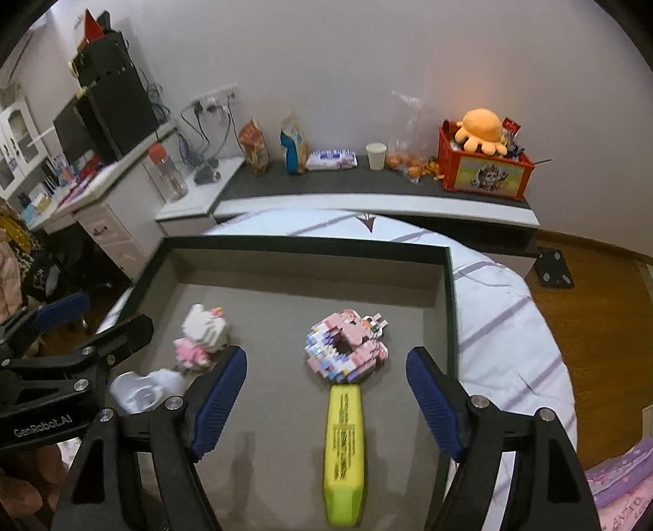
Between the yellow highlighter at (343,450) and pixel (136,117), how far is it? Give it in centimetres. Looks like 125.3 cm.
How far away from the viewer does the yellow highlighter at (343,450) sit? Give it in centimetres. 13.9 cm, roughly.
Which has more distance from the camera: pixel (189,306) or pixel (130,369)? Pixel (189,306) sits farther back.
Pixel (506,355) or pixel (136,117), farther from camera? Pixel (136,117) is more distant.
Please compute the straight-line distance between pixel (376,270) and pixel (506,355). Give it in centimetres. approx 13.8 cm
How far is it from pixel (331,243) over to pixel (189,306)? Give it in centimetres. Just about 16.7 cm.
